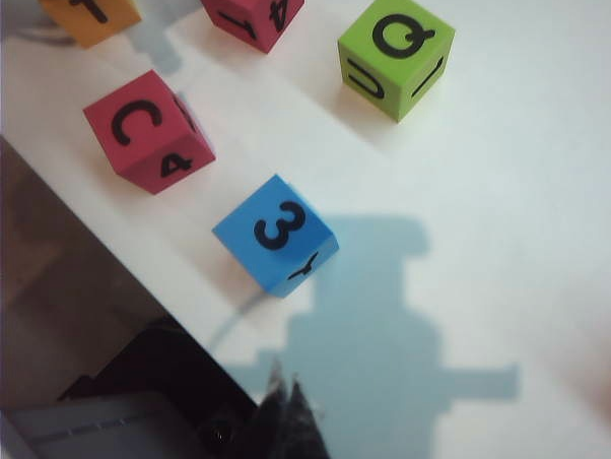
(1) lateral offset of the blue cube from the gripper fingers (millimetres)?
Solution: 26 millimetres to the left, roughly.
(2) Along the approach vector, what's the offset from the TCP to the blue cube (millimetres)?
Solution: About 153 millimetres.
